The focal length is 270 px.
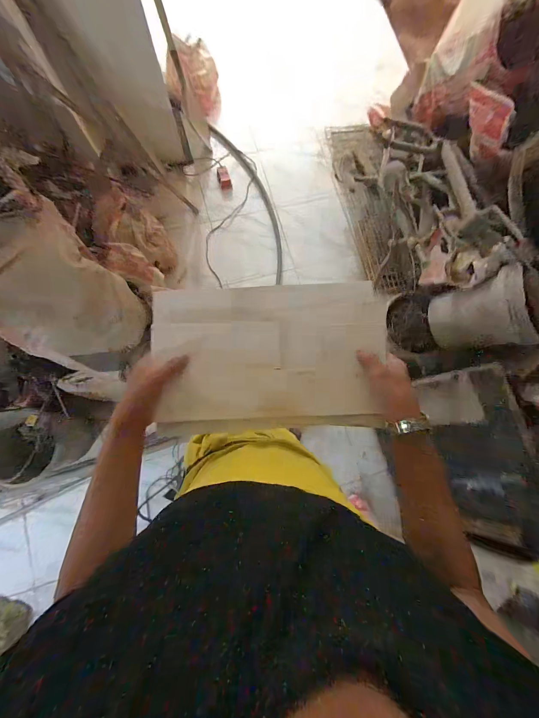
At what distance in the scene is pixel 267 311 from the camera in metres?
0.498

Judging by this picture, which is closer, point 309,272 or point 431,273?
point 431,273

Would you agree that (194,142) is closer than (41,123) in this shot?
No

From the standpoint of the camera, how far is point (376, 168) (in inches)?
58.32

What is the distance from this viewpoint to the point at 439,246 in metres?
1.074

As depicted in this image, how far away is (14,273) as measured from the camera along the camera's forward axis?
0.755 m

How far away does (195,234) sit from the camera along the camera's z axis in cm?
144.3

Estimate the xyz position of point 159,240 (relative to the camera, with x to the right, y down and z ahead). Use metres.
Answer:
(-0.535, -0.579, 1.316)

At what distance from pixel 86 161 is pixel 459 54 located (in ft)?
4.981

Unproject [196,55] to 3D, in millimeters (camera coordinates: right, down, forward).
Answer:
(-384, -1605, 1424)

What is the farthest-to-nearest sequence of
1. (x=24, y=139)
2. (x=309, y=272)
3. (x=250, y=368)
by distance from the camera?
1. (x=309, y=272)
2. (x=24, y=139)
3. (x=250, y=368)

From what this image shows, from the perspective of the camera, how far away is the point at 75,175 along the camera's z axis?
3.665 feet

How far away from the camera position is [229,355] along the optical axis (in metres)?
0.478

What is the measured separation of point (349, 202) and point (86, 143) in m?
1.218

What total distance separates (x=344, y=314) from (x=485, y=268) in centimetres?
77.3

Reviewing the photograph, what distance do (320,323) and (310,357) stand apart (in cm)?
6.8

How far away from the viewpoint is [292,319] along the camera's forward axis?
1.669ft

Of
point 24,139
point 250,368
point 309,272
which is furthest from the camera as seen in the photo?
point 309,272

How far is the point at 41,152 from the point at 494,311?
5.755 ft

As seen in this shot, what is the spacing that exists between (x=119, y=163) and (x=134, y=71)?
1.181 feet

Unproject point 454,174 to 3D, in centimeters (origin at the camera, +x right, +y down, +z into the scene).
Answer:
(71.8, -71.8, 104.7)

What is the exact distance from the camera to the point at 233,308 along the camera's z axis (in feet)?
1.552

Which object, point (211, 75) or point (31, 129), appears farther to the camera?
point (211, 75)
